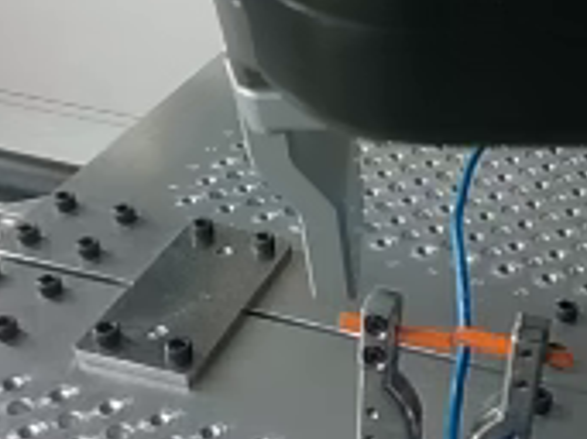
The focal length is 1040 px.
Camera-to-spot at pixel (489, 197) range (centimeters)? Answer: 52.3
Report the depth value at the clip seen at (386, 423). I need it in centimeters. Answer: 19.1
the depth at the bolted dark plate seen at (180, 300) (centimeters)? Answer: 44.8
